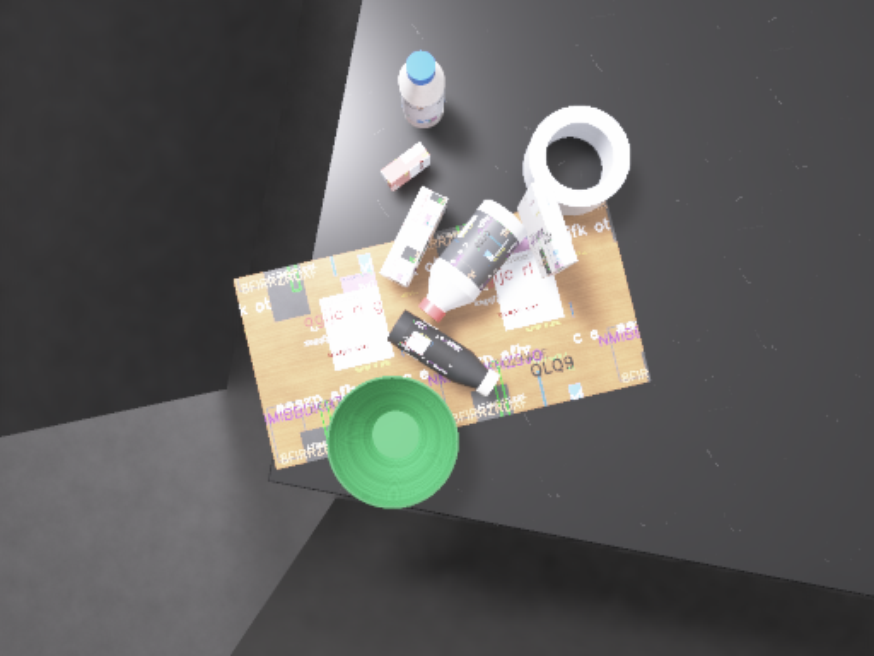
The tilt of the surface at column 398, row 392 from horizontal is 51°.
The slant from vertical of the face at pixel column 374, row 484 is 38°.
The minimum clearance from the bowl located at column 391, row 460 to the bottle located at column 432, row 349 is 29mm.
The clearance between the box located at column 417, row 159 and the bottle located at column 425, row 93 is 28mm.
